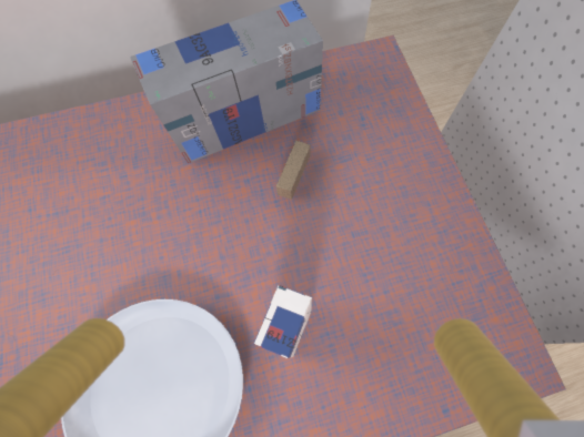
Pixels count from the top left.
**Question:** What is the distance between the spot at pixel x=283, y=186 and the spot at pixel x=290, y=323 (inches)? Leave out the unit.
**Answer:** 7.7

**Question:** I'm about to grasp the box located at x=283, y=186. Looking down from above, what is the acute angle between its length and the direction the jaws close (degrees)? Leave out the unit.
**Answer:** 70

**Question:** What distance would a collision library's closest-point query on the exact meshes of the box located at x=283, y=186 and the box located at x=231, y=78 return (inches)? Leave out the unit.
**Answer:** 1.8

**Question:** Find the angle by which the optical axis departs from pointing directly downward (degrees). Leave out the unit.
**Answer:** 23

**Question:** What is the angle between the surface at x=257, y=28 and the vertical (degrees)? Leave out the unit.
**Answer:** 90

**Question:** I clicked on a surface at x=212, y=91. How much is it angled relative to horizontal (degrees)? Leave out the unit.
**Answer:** 90

